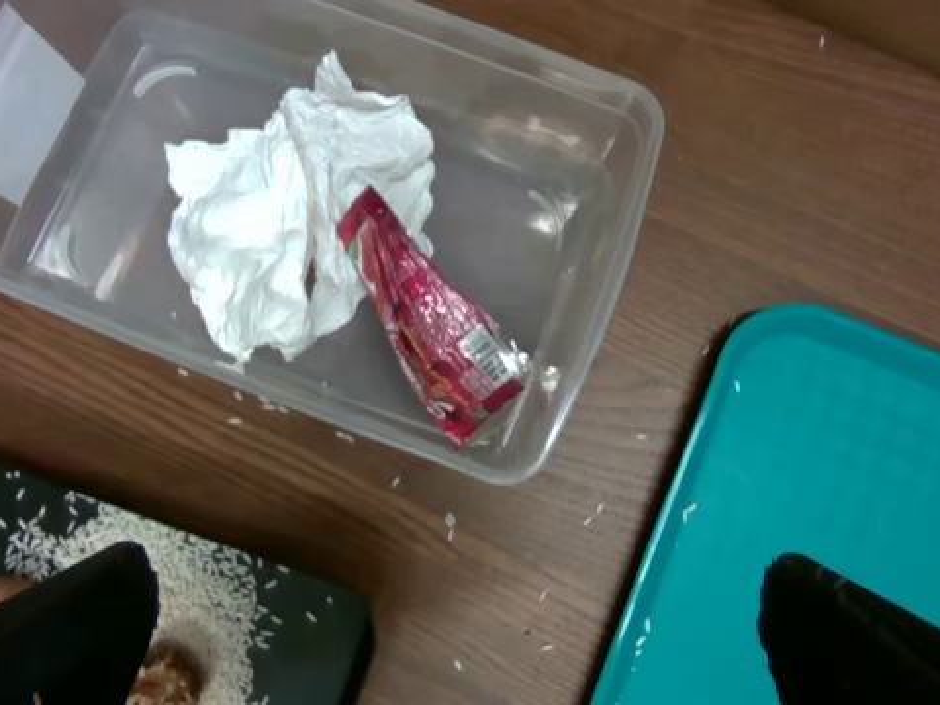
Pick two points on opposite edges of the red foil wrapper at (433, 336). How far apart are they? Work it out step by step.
Real size ≈ 13.1 cm
Endpoints: (337, 229), (498, 410)
Apparent size = sqrt((498 - 337)^2 + (410 - 229)^2) = 242 px
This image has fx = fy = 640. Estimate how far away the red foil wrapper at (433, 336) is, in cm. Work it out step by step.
Distance = focal length * real size / apparent size = 640 * 13.1 / 242 = 34.6 cm
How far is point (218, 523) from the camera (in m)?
0.350
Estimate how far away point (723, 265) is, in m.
0.378
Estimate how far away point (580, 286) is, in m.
0.367
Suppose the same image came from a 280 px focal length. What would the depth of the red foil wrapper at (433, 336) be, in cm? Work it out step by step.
Distance = focal length * real size / apparent size = 280 * 13.1 / 242 = 15.2 cm
